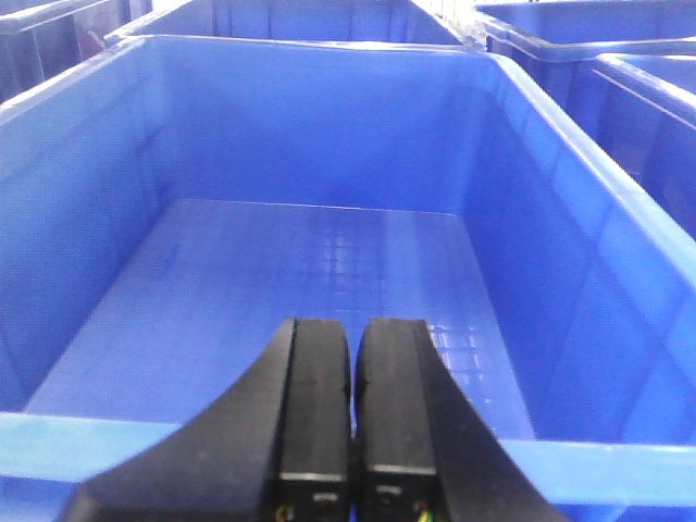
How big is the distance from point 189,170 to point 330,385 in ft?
1.526

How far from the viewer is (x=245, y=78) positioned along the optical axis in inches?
19.05

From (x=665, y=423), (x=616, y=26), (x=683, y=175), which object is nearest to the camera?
(x=665, y=423)

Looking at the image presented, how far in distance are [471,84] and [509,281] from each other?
18.7 centimetres

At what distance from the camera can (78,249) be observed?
37.0 cm

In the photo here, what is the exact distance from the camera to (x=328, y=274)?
0.447m

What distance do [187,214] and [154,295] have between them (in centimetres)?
12.4

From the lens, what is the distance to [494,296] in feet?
1.356

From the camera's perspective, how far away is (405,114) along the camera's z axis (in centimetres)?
49.1

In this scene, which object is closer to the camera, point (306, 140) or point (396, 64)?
point (396, 64)

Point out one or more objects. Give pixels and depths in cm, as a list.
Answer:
- empty blue bin (544, 143): 32.7 cm

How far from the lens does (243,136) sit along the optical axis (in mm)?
510

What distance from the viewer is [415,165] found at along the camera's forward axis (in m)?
0.515

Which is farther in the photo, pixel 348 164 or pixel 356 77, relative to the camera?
pixel 348 164

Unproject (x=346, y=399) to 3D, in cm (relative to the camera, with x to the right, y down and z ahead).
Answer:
(0.2, 2.8, 9.2)

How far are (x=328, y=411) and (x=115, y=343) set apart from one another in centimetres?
31.7

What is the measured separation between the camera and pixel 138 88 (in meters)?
0.448

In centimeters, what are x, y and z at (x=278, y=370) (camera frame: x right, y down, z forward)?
(-1.0, 2.4, 9.6)
